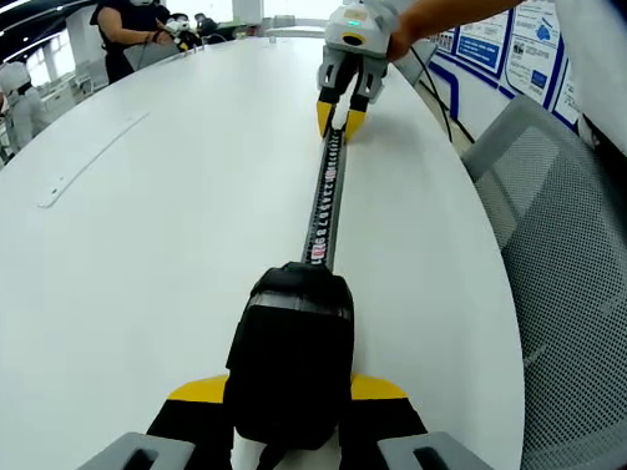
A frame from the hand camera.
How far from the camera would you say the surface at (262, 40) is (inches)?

50.6 in.

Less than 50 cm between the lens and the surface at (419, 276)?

yes

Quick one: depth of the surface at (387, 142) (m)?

0.357 m or so.

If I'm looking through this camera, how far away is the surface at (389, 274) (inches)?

Estimated at 8.0 in.

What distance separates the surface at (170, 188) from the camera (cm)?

Approximately 26.0 cm.

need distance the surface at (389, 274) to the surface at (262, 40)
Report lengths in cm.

Best guess: 168.8 cm.

